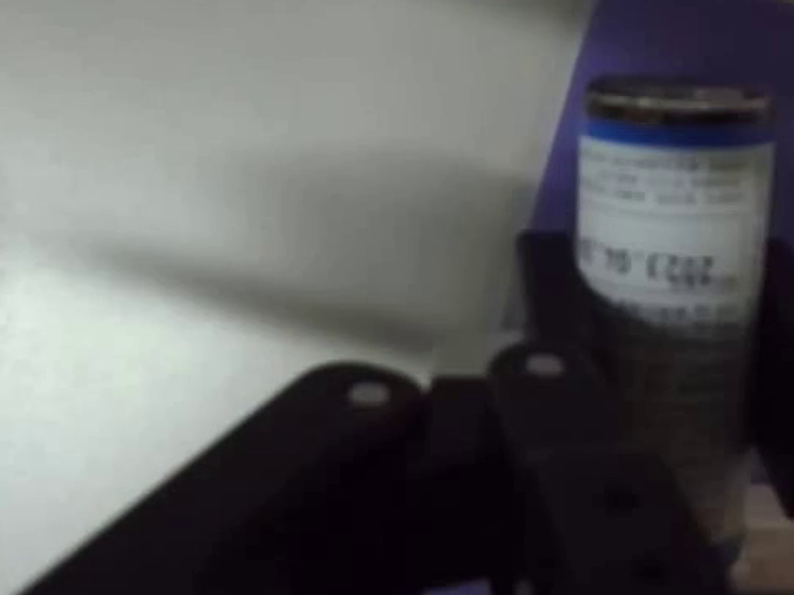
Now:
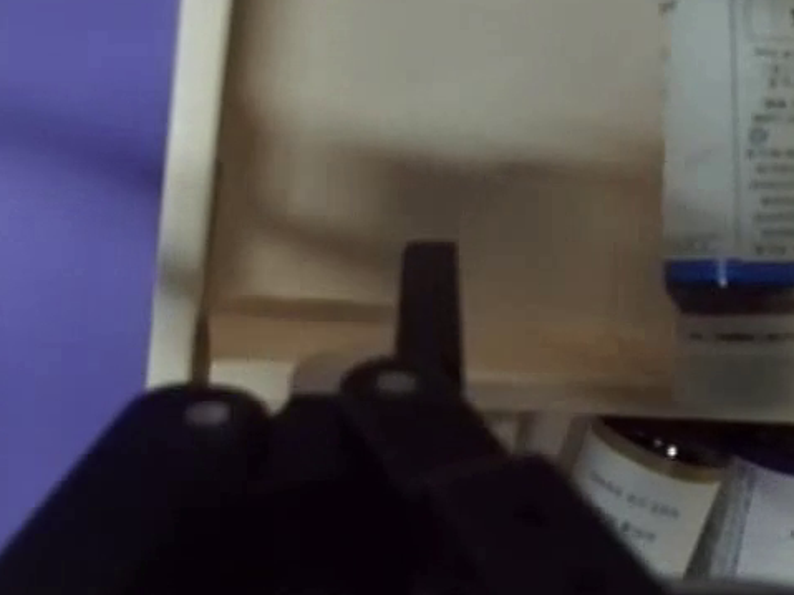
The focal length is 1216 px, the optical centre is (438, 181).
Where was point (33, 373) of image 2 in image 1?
out of view
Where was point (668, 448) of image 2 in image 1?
out of view
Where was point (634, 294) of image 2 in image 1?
out of view
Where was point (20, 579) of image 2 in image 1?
on the gripper
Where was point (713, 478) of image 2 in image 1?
out of view
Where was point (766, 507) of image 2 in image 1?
out of view
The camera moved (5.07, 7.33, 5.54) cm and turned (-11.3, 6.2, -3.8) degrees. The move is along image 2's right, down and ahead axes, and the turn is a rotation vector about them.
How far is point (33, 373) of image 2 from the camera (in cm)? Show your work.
In image 1: out of view, so can't triangulate
Estimated depth ≈ 20.2 cm
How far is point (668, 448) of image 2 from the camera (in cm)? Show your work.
In image 1: out of view, so can't triangulate
Estimated depth ≈ 20.2 cm
